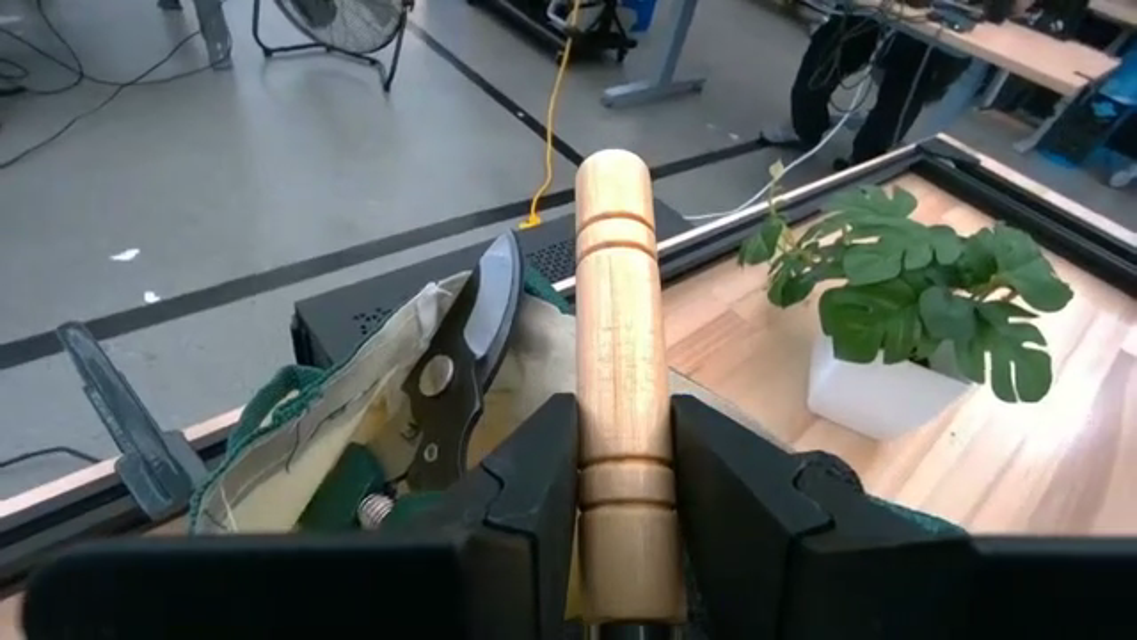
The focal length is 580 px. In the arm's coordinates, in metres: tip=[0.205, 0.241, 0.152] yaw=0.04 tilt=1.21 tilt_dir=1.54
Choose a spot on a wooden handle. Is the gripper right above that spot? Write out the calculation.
Wooden handle: pixel (629, 521)
Spot straight below the gripper: (626, 425)
Offset right in the image ≈ -0.002 m
Offset up in the image ≈ -0.022 m
Image right, in the arm's axes = (cos(yaw), sin(yaw)) = (cos(0.04), sin(0.04)) = (0.999, 0.040)
Image up, in the arm's axes = (-sin(yaw), cos(yaw)) = (-0.040, 0.999)
Move = offset right × image right + offset up × image up = -0.002 × (0.999, 0.040) + (-0.022) × (-0.040, 0.999) = (-0.001, -0.022) m
Target = tip + move = (0.205, 0.241) + (-0.001, -0.022) = (0.204, 0.219) m
Distance to move = √((-0.001)² + (-0.022)²) = 0.022 m
Lined up (within 0.02 m)? 0.022 ≥ 0.02, so no
